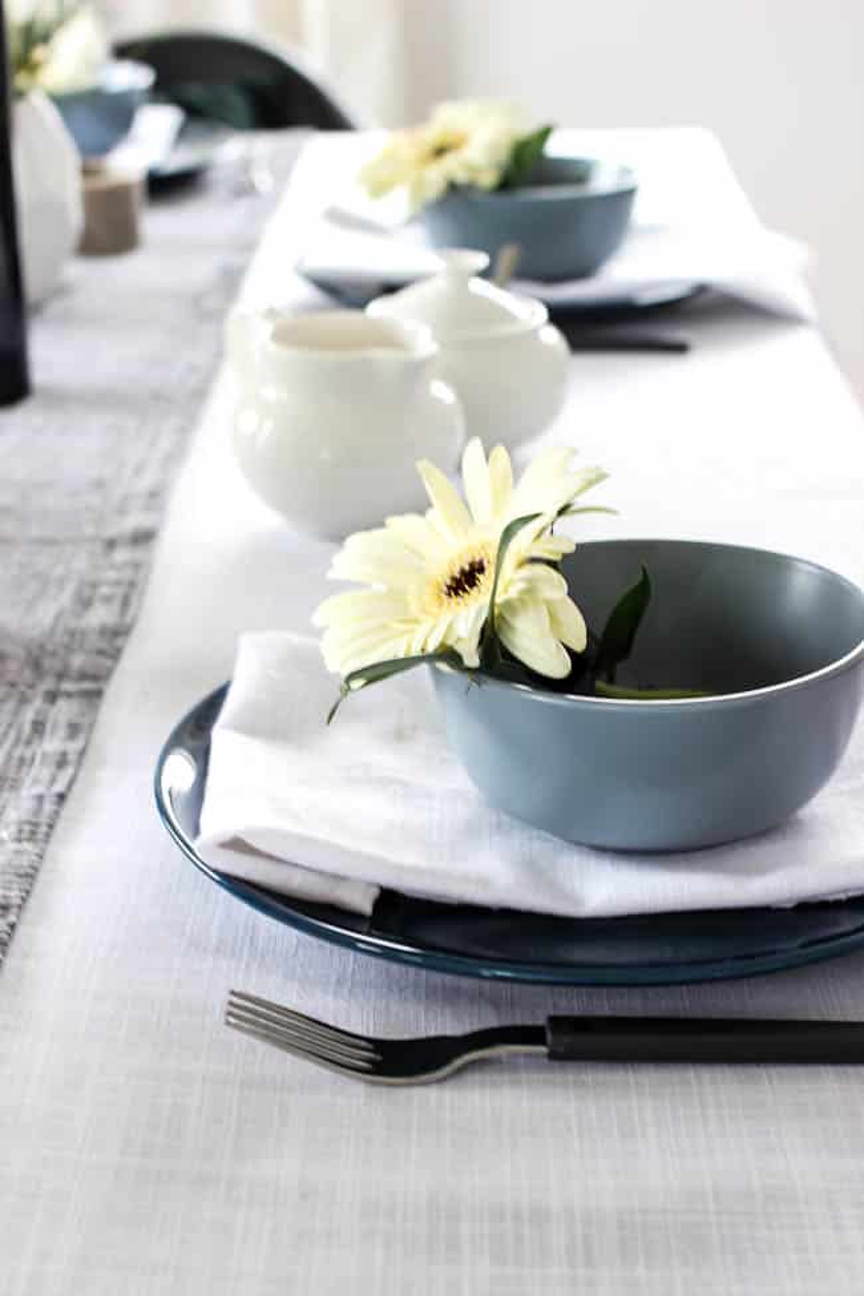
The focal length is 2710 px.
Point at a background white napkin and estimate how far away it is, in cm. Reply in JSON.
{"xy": [646, 259], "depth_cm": 187.4}
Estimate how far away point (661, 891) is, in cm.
114.9
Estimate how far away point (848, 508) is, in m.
1.520
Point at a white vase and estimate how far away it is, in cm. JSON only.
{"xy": [44, 193], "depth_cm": 190.5}
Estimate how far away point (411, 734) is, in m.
1.250
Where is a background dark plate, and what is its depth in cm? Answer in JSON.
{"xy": [558, 310], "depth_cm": 179.8}
